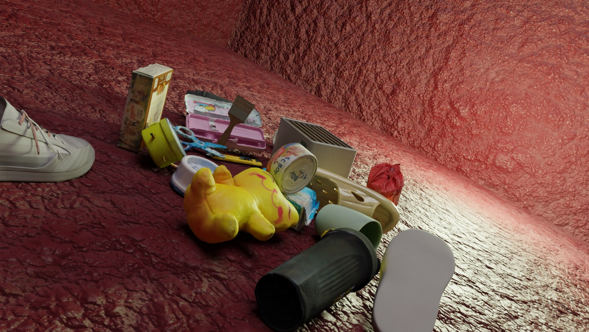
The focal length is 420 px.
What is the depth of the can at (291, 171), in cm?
74.5
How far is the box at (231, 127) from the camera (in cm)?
104.5
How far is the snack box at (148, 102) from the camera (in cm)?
81.6
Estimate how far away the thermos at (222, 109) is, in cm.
113.6
